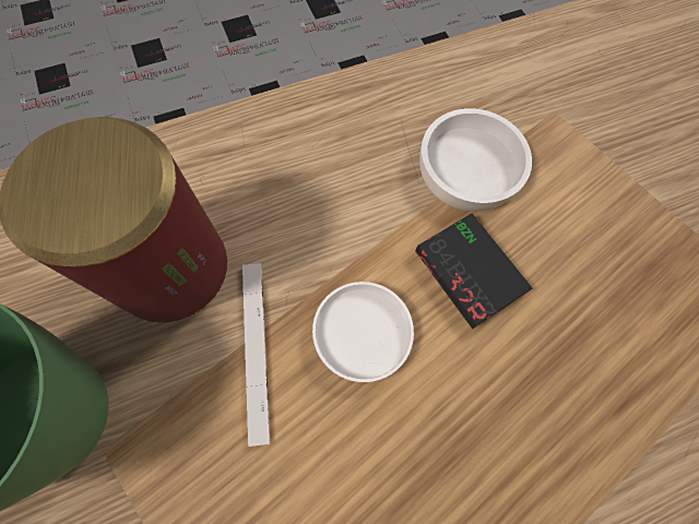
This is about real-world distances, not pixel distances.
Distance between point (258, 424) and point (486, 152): 10 inches
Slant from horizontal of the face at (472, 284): 0°
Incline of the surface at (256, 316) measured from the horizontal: 0°
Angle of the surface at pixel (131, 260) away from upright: 0°
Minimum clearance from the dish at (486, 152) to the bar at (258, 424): 5 inches
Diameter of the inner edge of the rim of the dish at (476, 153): 3 inches
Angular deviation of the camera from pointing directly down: 21°
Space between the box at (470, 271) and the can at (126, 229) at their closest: 5 inches
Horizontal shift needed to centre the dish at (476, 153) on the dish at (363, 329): 6 inches
